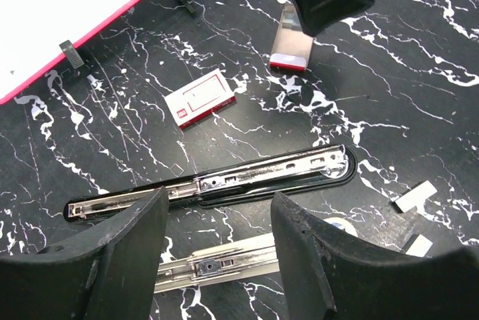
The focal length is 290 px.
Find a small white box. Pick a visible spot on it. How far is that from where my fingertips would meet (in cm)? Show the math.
Where the fingertips would meet: at (216, 197), depth ≈ 14.9 cm
Small white box: at (206, 95), depth ≈ 30.9 cm
Forward = object depth - fingertip depth = 30.9 - 14.9 = 16.0 cm
Right of the fingertips ≈ -1.4 cm
Down from the fingertips ≈ -9.0 cm
Straight-line distance = √(forward² + right² + down²) = √(16.0² + (-1.4)² + (-9.0)²) = 18.4 cm
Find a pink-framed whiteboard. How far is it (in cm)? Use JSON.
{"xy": [4, 33], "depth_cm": 30.7}
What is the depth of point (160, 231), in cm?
13.9
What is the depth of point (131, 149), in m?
0.32
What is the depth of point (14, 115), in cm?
36.4
